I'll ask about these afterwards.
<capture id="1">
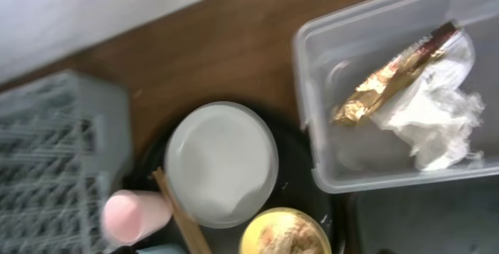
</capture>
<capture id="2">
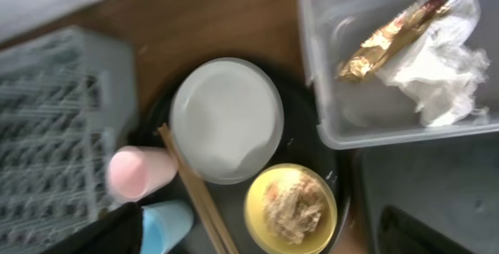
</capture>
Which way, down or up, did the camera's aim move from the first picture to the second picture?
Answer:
Down.
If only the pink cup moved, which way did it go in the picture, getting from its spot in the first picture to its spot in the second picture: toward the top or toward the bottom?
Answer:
Toward the top.
